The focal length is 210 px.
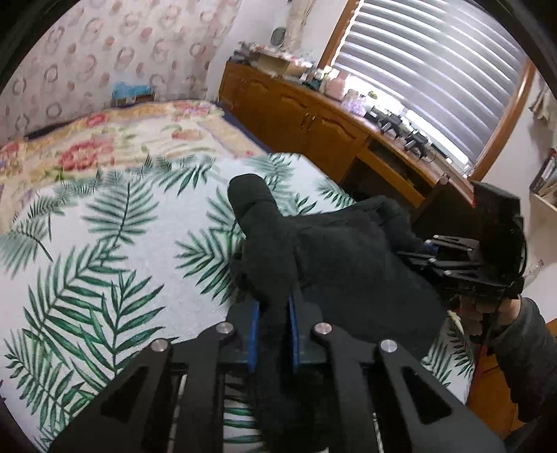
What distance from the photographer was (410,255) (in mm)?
198

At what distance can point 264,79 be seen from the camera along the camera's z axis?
1.339 metres

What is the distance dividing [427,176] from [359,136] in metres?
0.435

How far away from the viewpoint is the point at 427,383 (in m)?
0.043

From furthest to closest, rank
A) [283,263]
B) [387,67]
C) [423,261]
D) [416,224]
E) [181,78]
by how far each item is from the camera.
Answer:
[181,78], [387,67], [416,224], [423,261], [283,263]

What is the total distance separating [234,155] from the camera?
2.594ft

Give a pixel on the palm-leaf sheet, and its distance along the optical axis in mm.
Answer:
(104, 244), 136 mm

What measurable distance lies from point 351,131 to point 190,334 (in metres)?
1.245

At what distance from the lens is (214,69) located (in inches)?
58.99

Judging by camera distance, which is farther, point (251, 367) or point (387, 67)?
point (387, 67)

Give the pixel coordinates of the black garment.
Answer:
(348, 258)

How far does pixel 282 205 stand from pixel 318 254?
4.44 inches

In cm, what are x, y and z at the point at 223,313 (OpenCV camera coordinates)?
(-3.8, 5.8, 14.3)

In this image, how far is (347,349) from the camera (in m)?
0.064

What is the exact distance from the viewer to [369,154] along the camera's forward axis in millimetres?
1052

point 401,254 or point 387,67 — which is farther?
point 387,67

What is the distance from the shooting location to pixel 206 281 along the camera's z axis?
15.4 centimetres

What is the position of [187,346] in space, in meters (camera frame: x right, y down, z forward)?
(-0.033, 0.043, 0.066)

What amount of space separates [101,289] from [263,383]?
129mm
